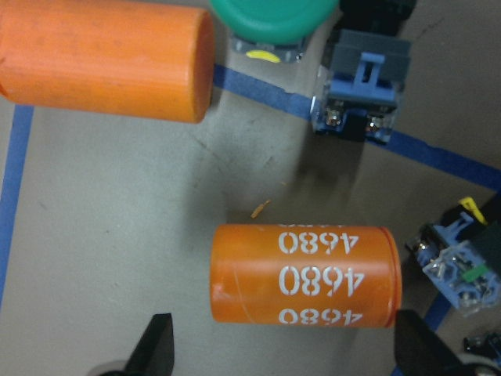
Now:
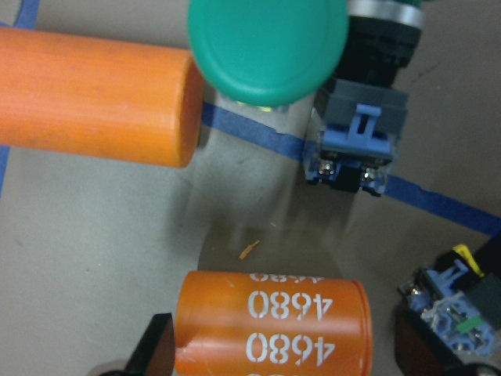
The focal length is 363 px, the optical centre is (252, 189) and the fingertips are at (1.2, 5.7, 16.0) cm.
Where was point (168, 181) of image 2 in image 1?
[182, 142]
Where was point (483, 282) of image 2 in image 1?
[488, 229]
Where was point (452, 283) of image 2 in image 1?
[458, 233]
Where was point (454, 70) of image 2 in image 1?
[457, 26]
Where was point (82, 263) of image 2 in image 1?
[102, 225]
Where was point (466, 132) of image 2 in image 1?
[470, 87]
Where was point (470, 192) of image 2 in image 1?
[474, 147]
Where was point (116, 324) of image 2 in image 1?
[134, 284]
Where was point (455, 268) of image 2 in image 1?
[461, 220]
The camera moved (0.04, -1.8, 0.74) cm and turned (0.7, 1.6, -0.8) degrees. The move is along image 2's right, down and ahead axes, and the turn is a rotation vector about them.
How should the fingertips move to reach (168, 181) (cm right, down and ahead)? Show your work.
In image 1: (182, 142)
Lens distortion: small
Corrected for the turn = (182, 142) rotated by (-0.7, -1.6, 0.8) degrees = (172, 145)
Parallax in y = 145 - 181 = -36 px
Pixels from centre = 145 - 189 = -44 px
Depth = (focal length · move down - pixels from centre · move ahead) / parallax = (363 · (-1.8) - (-44) · 0.74) / (-36) = (-653.4 - (-32.56)) / (-36) = -620.84 / (-36) = 17.2 cm
Right of the camera = (x - centre x) · depth / focal length = (168 - 252) · 17.2 / 363 = -4.0 cm
Down from the camera = (y - centre y) · depth / focal length = (181 - 189) · 17.2 / 363 = -0.4 cm
From the fingertips = (right, down, depth) - fingertips = (-4.0, -0.4, 17.2) - (1.2, 5.7, 16.0) = (-5.2, -6.1, 1.2) cm
If I closed now, would that point be between the fingertips? no
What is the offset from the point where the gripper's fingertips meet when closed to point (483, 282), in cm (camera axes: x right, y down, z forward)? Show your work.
In image 1: (488, 229)
Lens distortion: small
Corrected for the turn = (488, 229) rotated by (-0.7, -1.6, 0.8) degrees = (474, 236)
Parallax in y = 236 - 282 = -46 px
Pixels from centre = 236 - 189 = 47 px
Depth = (focal length · move down - pixels from centre · move ahead) / parallax = (363 · (-1.8) - 47 · 0.74) / (-46) = (-653.4 - 34.78) / (-46) = -688.18 / (-46) = 15.0 cm
Right of the camera = (x - centre x) · depth / focal length = (483 - 252) · 15.0 / 363 = 9.5 cm
Down from the camera = (y - centre y) · depth / focal length = (282 - 189) · 15.0 / 363 = 3.8 cm
From the fingertips = (right, down, depth) - fingertips = (9.5, 3.8, 15.0) - (1.2, 5.7, 16.0) = (8.3, -1.9, -1.0) cm
If I closed now, would that point be between the fingertips? no
